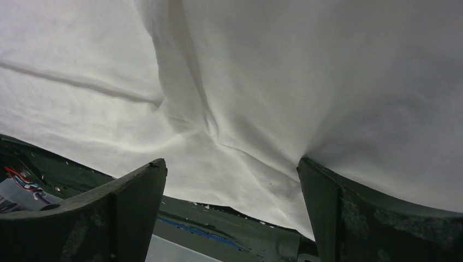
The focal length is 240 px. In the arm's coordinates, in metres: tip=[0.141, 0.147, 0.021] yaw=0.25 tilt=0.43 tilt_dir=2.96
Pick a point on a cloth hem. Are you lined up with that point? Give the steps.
Cloth hem: at (235, 170)
Spot straight below the gripper: (241, 146)
Error right in the picture ~ -0.005 m
Error up in the picture ~ -0.027 m
Picture right, in the arm's axes = (cos(yaw), sin(yaw)) = (cos(0.25), sin(0.25)) = (0.969, 0.247)
Picture up, in the arm's axes = (-sin(yaw), cos(yaw)) = (-0.247, 0.969)
Move = error right * picture right + error up * picture up = -0.005 * (0.969, 0.247) + (-0.027) * (-0.247, 0.969) = (0.002, -0.027) m
Goal = tip + move = (0.141, 0.147) + (0.002, -0.027) = (0.143, 0.120) m
Distance to move = sqrt(0.002**2 + (-0.027)**2) = 0.027 m
Lined up (within 0.02 m)? 0.027 >= 0.02, so no
